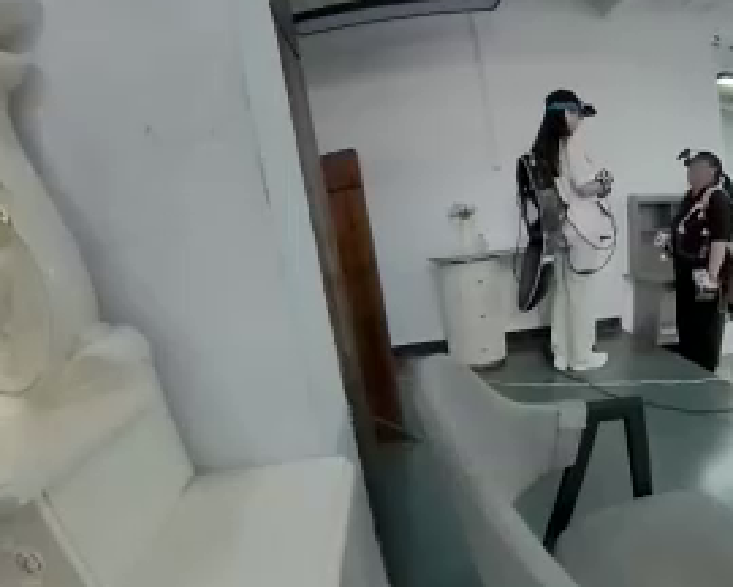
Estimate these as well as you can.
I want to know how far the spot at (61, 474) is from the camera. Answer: Approximately 16.5 cm.
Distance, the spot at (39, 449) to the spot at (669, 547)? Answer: Approximately 75.1 cm.
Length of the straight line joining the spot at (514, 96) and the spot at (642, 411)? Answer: Approximately 286.5 cm.
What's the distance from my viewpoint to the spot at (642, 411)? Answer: Approximately 58.7 cm.
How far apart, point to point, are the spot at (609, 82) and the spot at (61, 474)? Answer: Approximately 373.3 cm.
